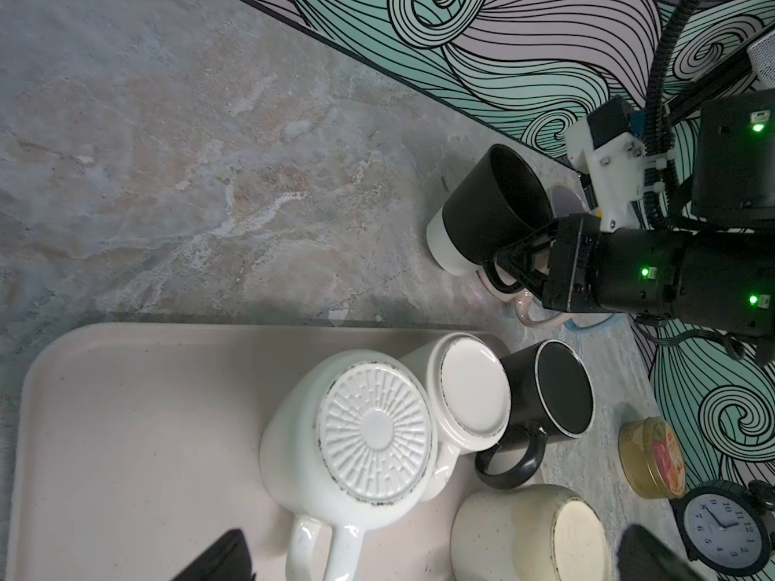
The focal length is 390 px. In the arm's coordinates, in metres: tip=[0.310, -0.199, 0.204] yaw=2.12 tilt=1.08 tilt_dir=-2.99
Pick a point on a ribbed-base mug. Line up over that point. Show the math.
Ribbed-base mug: at (375, 433)
Spot straight below the gripper: (236, 547)
Offset right in the picture ≈ 0.042 m
Offset up in the picture ≈ 0.052 m
Picture right, in the arm's axes = (cos(yaw), sin(yaw)) = (cos(2.12), sin(2.12)) = (-0.522, 0.853)
Picture up, in the arm's axes = (-sin(yaw), cos(yaw)) = (-0.853, -0.522)
Move = offset right * picture right + offset up * picture up = 0.042 * (-0.522, 0.853) + 0.052 * (-0.853, -0.522) = (-0.066, 0.009) m
Target = tip + move = (0.310, -0.199) + (-0.066, 0.009) = (0.244, -0.190) m
Distance to move = sqrt((-0.066)^2 + 0.009^2) = 0.067 m
Lined up before moving (within 0.02 m)? 0.067 >= 0.02, so no
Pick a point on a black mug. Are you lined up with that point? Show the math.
Black mug: at (486, 210)
Spot straight below the gripper: (236, 547)
Offset right in the picture ≈ 0.130 m
Offset up in the picture ≈ 0.239 m
Picture right, in the arm's axes = (cos(yaw), sin(yaw)) = (cos(2.12), sin(2.12)) = (-0.522, 0.853)
Picture up, in the arm's axes = (-sin(yaw), cos(yaw)) = (-0.853, -0.522)
Move = offset right * picture right + offset up * picture up = 0.130 * (-0.522, 0.853) + 0.239 * (-0.853, -0.522) = (-0.272, -0.014) m
Target = tip + move = (0.310, -0.199) + (-0.272, -0.014) = (0.038, -0.213) m
Distance to move = sqrt((-0.272)^2 + (-0.014)^2) = 0.272 m
Lined up (within 0.02 m)? 0.272 >= 0.02, so no
